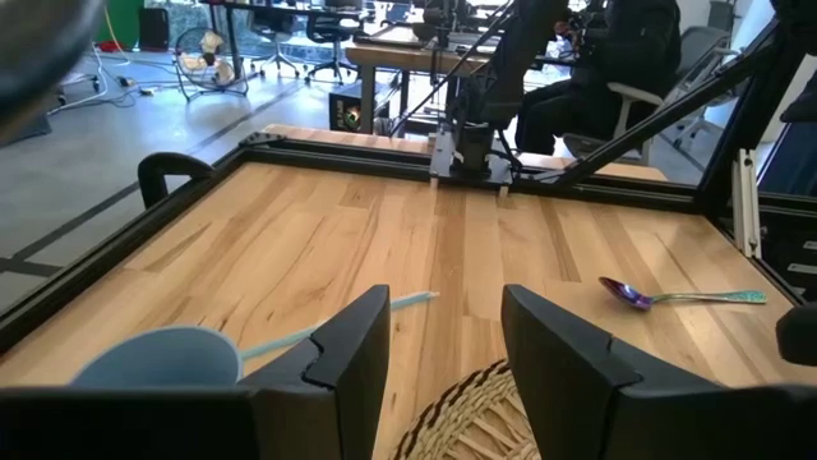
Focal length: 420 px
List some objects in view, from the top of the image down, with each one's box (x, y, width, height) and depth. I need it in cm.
1. black computer box: [139, 8, 31, 43]; 442.8 cm
2. gray office chair: [248, 12, 52, 66]; 424.5 cm
3. black office chair: [305, 17, 54, 66]; 419.9 cm
4. electric fan: [175, 27, 71, 74]; 412.2 cm
5. wooden desk: [346, 27, 140, 107]; 182.2 cm
6. black computer box: [329, 80, 68, 53]; 256.0 cm
7. wooden desk: [0, 164, 817, 295]; 47.6 cm
8. shiny metal spoon: [599, 277, 167, 33]; 43.9 cm
9. light blue stick: [241, 291, 198, 69]; 41.5 cm
10. light blue cup: [70, 326, 173, 62]; 23.3 cm
11. woven wicker basket: [389, 360, 152, 100]; 31.3 cm

